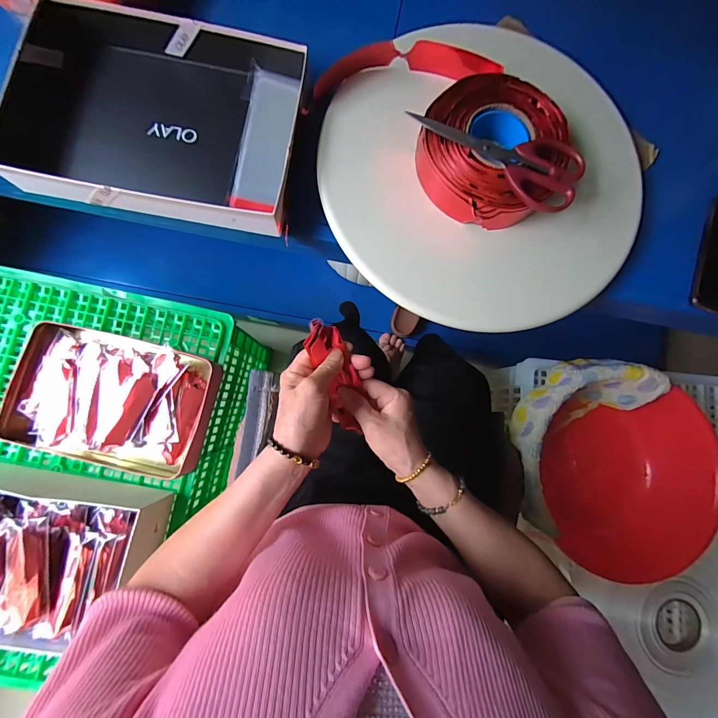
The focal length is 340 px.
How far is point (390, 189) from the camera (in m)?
0.41
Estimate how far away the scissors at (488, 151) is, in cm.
38.2
